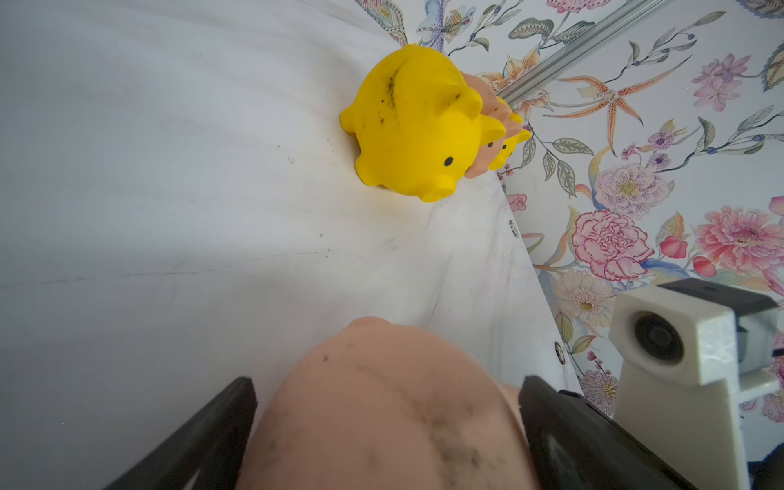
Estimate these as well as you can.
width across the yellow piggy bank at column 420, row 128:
10.3 cm
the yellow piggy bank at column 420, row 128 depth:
19.0 cm
